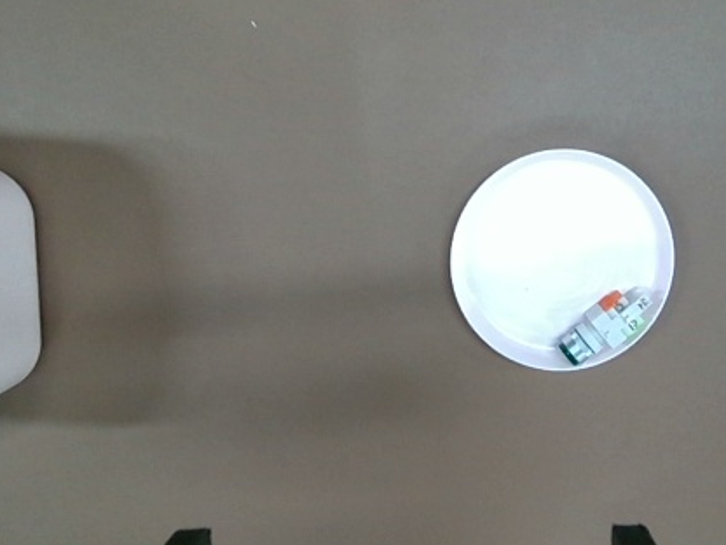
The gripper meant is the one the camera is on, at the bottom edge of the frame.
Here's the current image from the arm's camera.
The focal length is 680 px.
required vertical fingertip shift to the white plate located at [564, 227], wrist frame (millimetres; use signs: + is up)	67
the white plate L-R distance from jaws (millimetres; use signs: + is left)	-104
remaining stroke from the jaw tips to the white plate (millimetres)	413
